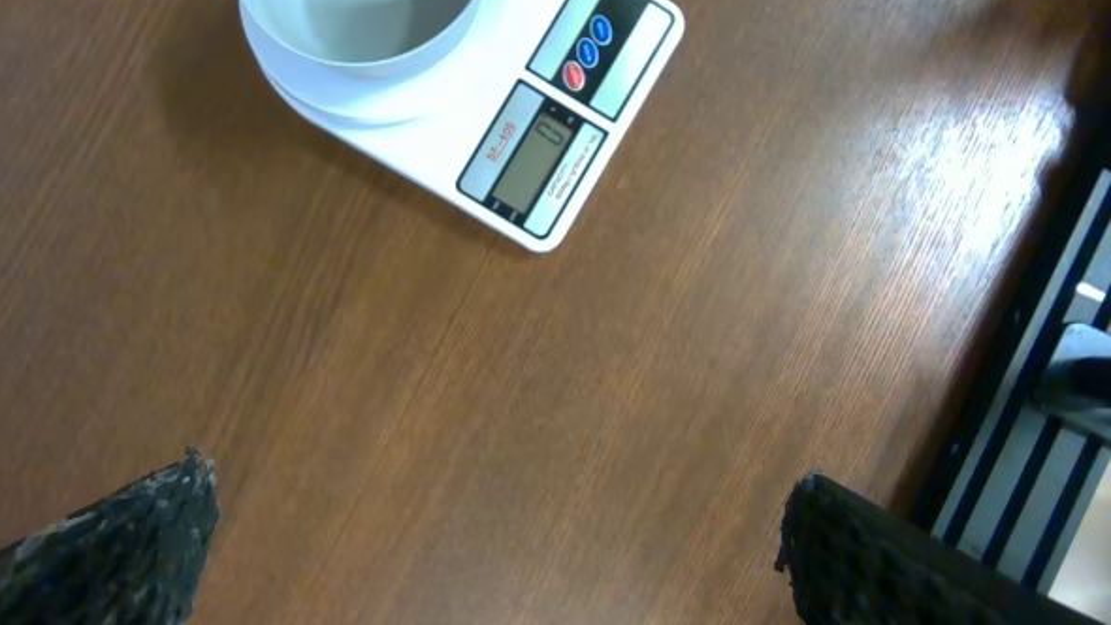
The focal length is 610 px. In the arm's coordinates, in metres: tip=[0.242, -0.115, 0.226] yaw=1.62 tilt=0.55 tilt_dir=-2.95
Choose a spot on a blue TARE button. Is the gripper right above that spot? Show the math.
Blue TARE button: at (603, 29)
Spot straight below the gripper: (544, 389)
Gap right in the picture ≈ 0.030 m
Gap up in the picture ≈ 0.192 m
Picture right, in the arm's axes = (cos(yaw), sin(yaw)) = (cos(1.62), sin(1.62)) = (-0.049, 0.999)
Picture up, in the arm's axes = (-sin(yaw), cos(yaw)) = (-0.999, -0.049)
Move = gap right × picture right + gap up × picture up = 0.030 × (-0.049, 0.999) + 0.192 × (-0.999, -0.049) = (-0.193, 0.021) m
Target = tip + move = (0.242, -0.115) + (-0.193, 0.021) = (0.049, -0.094) m
Length of the move = √((-0.193)² + 0.021²) = 0.194 m
Lined up (within 0.02 m)? 0.194 ≥ 0.02, so no
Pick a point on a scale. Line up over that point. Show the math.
Scale: at (498, 127)
Spot straight below the gripper: (544, 389)
Gap right in the picture ≈ -0.025 m
Gap up in the picture ≈ 0.137 m
Picture right, in the arm's axes = (cos(yaw), sin(yaw)) = (cos(1.62), sin(1.62)) = (-0.049, 0.999)
Picture up, in the arm's axes = (-sin(yaw), cos(yaw)) = (-0.999, -0.049)
Move = gap right × picture right + gap up × picture up = -0.025 × (-0.049, 0.999) + 0.137 × (-0.999, -0.049) = (-0.136, -0.032) m
Target = tip + move = (0.242, -0.115) + (-0.136, -0.032) = (0.106, -0.147) m
Length of the move = √((-0.136)² + (-0.032)²) = 0.140 m
Already lined up (within 0.02 m)? 0.140 ≥ 0.02, so no
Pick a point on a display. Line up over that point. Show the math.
Display: at (518, 185)
Spot straight below the gripper: (544, 389)
Gap right in the picture ≈ -0.014 m
Gap up in the picture ≈ 0.107 m
Picture right, in the arm's axes = (cos(yaw), sin(yaw)) = (cos(1.62), sin(1.62)) = (-0.049, 0.999)
Picture up, in the arm's axes = (-sin(yaw), cos(yaw)) = (-0.999, -0.049)
Move = gap right × picture right + gap up × picture up = -0.014 × (-0.049, 0.999) + 0.107 × (-0.999, -0.049) = (-0.106, -0.019) m
Target = tip + move = (0.242, -0.115) + (-0.106, -0.019) = (0.136, -0.134) m
Length of the move = √((-0.106)² + (-0.019)²) = 0.108 m
Already lined up (within 0.02 m)? 0.108 ≥ 0.02, so no
